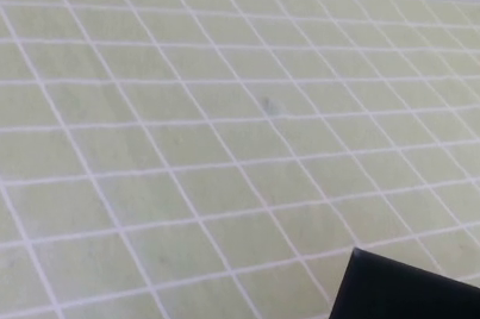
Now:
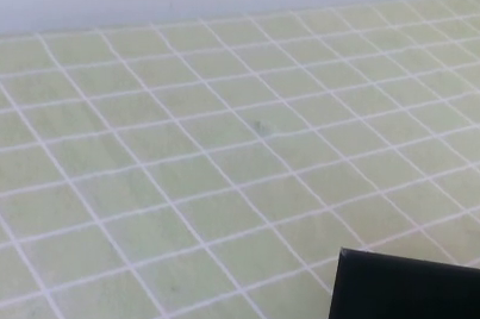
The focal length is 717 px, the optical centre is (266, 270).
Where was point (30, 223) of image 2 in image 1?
[18, 165]
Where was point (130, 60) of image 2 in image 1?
[141, 9]
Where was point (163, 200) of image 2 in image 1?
[161, 165]
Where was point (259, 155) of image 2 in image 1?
[263, 133]
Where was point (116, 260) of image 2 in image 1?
[105, 220]
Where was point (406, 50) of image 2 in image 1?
[420, 51]
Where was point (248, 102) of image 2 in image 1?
[258, 77]
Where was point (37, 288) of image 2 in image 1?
[19, 237]
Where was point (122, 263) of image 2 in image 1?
[111, 225]
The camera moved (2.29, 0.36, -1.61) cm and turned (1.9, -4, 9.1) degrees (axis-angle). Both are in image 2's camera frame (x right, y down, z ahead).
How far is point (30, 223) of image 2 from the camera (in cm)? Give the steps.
Match in image 1: (18, 165)
Lens distortion: small
Corrected for the turn = (18, 165) rotated by (-1.9, 4, -9.1) degrees = (62, 227)
Shift in x = 62 − 30 = 32 px
Pixels from centre = 62 − 266 = -204 px
Depth = (focal length × move right − pixels from centre × move ahead) ÷ shift = (717 × 2.29 − (-204) × (-1.61)) ÷ 32 = (1641.93 − 328.44) ÷ 32 = 1313.49 ÷ 32 = 41.0 cm
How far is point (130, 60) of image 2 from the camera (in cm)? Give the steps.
Match in image 1: (141, 9)
Lens distortion: small
Corrected for the turn = (141, 9) rotated by (-1.9, 4, -9.1) degrees = (156, 57)
Shift in x = 156 − 130 = 26 px
Pixels from centre = 156 − 266 = -110 px
Depth = (focal length × move right − pixels from centre × move ahead) ÷ shift = (717 × 2.29 − (-110) × (-1.61)) ÷ 26 = (1641.93 − 177.1) ÷ 26 = 1464.83 ÷ 26 = 56.3 cm
